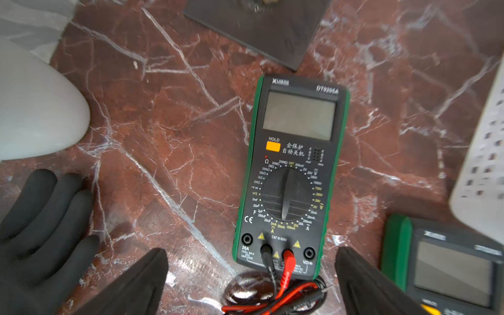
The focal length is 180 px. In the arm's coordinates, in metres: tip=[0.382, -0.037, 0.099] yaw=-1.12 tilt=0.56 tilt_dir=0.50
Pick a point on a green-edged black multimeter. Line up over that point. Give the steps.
Green-edged black multimeter: at (300, 106)
Where the gripper would land: (253, 223)
Offset right in the picture: about 0.043 m
Offset up in the picture: about 0.099 m
Picture right, in the arm's axes = (cos(yaw), sin(yaw)) = (cos(-1.12), sin(-1.12)) = (0.436, -0.900)
Picture up, in the arm's axes = (-sin(yaw), cos(yaw)) = (0.900, 0.436)
Move = offset right * picture right + offset up * picture up = 0.043 * (0.436, -0.900) + 0.099 * (0.900, 0.436) = (0.108, 0.004) m
Goal = tip + move = (0.382, -0.037) + (0.108, 0.004) = (0.490, -0.033) m
Distance to move = sqrt(0.108^2 + 0.004^2) = 0.108 m
Lined up before moving (within 0.02 m)? 0.108 >= 0.02, so no
